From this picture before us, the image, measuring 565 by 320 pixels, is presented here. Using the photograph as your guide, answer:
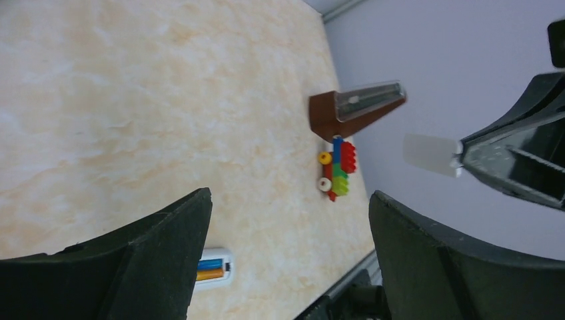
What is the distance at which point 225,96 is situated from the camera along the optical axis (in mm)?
455

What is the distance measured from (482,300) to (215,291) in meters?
0.35

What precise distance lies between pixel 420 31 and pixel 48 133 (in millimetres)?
844

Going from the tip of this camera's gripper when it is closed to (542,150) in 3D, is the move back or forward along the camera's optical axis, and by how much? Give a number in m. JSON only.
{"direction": "forward", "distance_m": 0.054}

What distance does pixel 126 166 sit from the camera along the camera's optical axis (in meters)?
0.31

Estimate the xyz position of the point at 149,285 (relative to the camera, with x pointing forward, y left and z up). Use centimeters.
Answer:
(8.6, 4.1, -3.8)

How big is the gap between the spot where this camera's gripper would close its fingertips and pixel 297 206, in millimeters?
393

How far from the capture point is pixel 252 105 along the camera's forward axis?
50.4 centimetres

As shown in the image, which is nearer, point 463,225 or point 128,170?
point 128,170

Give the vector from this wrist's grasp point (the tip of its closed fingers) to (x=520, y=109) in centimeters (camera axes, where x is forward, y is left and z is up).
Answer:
(7.1, -18.0, 5.9)

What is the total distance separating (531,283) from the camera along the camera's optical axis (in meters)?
0.05

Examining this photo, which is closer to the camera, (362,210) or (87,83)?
(87,83)

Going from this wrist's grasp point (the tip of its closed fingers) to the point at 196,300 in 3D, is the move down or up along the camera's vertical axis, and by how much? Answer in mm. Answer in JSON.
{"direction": "down", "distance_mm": 144}

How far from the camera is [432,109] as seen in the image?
772 mm

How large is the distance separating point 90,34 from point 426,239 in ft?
1.23

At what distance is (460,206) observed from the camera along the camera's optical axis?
2.461 ft

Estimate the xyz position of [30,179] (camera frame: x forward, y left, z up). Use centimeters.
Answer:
(24.0, 21.7, -1.6)

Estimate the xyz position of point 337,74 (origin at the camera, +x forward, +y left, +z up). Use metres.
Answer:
(0.924, -0.161, 0.275)

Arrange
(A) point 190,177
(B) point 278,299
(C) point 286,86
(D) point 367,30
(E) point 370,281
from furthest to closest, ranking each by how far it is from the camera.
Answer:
1. (D) point 367,30
2. (E) point 370,281
3. (C) point 286,86
4. (B) point 278,299
5. (A) point 190,177

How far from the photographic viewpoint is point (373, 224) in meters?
0.14

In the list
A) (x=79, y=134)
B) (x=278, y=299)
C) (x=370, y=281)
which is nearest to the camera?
(x=79, y=134)

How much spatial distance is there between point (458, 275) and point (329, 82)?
2.537 ft

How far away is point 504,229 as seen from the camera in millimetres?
700

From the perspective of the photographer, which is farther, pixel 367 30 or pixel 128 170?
pixel 367 30

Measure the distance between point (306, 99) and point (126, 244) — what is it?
618 millimetres

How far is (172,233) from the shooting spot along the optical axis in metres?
0.10

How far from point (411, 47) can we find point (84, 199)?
82.8 cm
